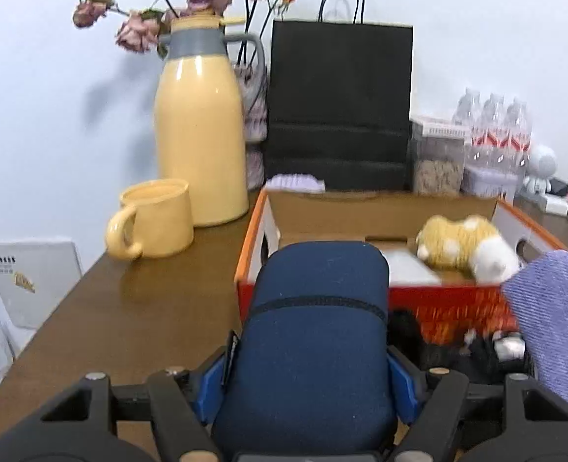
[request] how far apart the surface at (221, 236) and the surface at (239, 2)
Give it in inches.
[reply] Around 19.7 inches, point to point.
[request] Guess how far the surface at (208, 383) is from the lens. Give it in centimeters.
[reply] Around 10.8 centimeters.
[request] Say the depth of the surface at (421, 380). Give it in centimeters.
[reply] I'd say 10.2 centimeters.
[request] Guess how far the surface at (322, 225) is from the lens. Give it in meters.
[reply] That's 0.478 meters.
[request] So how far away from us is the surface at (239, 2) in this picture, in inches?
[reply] Around 25.4 inches.
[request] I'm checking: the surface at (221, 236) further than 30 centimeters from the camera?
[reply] Yes.
